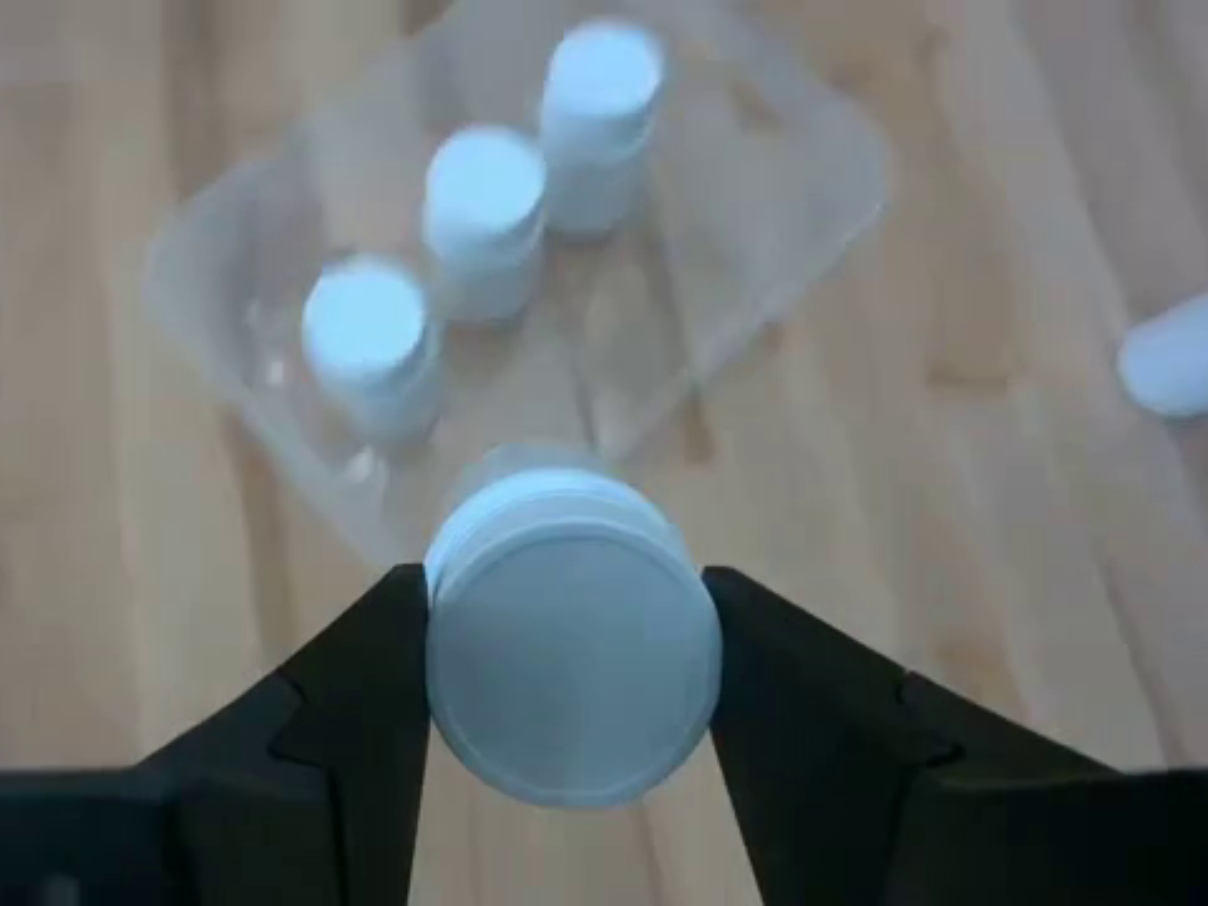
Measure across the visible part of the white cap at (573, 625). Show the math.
Actual size ~ 4.3 cm
Edge pixels: (571, 468), (577, 805)
Size in the image = sqrt((577 - 571)**2 + (805 - 468)**2) = 337 px
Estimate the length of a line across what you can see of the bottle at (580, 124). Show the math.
Actual size ~ 3.8 cm
Edge pixels: (540, 116), (649, 138)
Size in the image = sqrt((649 - 540)**2 + (138 - 116)**2) = 111 px
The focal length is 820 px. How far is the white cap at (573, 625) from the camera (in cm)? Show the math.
Distance from the camera = focal length * actual size / size in the image = 820 * 4.3 / 337 = 10.5 cm
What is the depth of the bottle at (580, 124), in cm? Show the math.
Distance from the camera = focal length * actual size / size in the image = 820 * 3.8 / 111 = 28.1 cm
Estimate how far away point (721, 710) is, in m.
0.095
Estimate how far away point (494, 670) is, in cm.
10.0
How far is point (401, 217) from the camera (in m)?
0.340
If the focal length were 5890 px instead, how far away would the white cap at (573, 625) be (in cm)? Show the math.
Distance from the camera = focal length * actual size / size in the image = 5890 * 4.3 / 337 = 75.2 cm
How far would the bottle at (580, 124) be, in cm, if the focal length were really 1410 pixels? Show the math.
Distance from the camera = focal length * actual size / size in the image = 1410 * 3.8 / 111 = 48.3 cm
